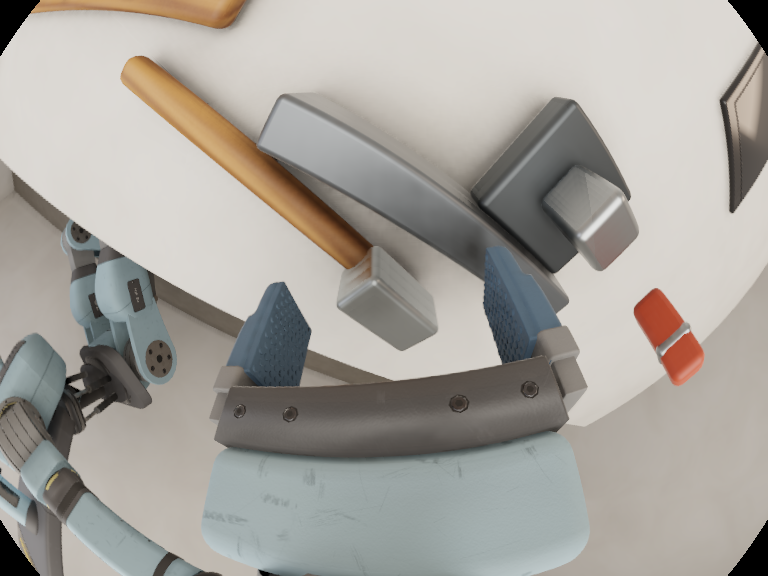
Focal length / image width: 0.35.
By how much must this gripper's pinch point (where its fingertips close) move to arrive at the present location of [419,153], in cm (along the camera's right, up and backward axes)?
(2.1, 8.8, -2.4)

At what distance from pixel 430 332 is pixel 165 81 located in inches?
9.31

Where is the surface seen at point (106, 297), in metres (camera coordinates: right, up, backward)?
(-0.691, -0.024, -0.417)

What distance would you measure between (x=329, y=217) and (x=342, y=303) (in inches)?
2.06

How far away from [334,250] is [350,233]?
0.01 meters

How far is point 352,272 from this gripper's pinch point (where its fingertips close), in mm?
46

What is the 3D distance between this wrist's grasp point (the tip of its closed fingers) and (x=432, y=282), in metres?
0.10

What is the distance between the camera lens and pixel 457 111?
0.446 feet

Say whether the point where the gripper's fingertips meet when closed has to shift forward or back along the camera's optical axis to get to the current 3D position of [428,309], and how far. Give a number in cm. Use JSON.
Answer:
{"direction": "forward", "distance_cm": 4.7}

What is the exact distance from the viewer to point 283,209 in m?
0.15

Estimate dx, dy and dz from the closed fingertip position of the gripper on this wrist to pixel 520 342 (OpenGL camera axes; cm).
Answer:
(4.3, -1.5, 5.1)

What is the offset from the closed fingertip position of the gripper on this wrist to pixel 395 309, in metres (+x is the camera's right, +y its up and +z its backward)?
(0.005, -0.010, -0.028)

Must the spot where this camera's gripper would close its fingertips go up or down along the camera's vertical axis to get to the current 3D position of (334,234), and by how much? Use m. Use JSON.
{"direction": "up", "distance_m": 0.035}

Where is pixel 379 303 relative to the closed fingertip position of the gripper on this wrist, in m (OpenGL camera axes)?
(-0.005, -0.006, -0.025)

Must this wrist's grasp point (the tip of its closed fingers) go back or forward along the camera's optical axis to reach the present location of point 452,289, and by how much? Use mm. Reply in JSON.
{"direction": "forward", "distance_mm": 99}

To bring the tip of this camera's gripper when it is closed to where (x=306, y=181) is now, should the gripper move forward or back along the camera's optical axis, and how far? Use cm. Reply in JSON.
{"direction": "forward", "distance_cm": 3.6}

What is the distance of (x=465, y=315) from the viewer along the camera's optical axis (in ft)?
0.82

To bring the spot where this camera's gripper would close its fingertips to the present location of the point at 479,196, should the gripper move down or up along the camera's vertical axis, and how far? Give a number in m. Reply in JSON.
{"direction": "up", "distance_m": 0.055}

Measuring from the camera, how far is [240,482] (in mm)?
48

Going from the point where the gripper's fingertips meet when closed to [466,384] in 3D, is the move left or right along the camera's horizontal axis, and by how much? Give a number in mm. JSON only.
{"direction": "right", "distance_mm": 18}
